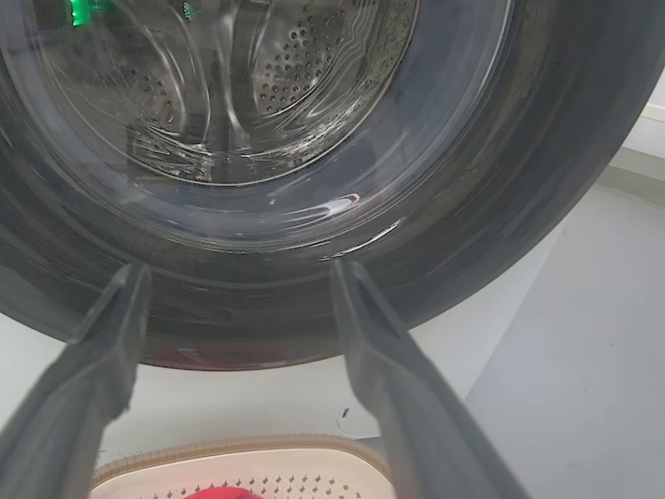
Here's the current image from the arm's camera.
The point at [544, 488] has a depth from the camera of 24.0 inches.
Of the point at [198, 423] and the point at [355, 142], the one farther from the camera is the point at [198, 423].
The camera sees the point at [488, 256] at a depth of 14.6 inches.
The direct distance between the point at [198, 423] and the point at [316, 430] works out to 5.7 inches.
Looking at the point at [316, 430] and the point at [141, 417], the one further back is the point at [316, 430].
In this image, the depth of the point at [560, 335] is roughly 35.4 inches.
